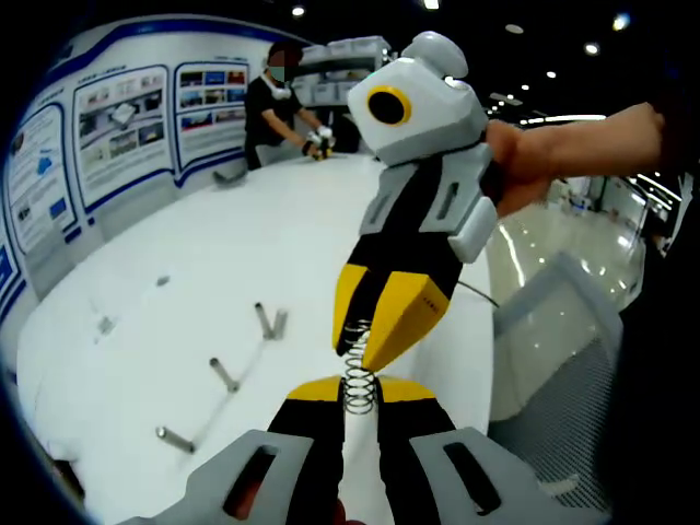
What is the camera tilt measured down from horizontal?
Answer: 34 deg
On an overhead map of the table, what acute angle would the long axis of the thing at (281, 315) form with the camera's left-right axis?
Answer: 89 deg
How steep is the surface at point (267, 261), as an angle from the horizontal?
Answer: 0 deg
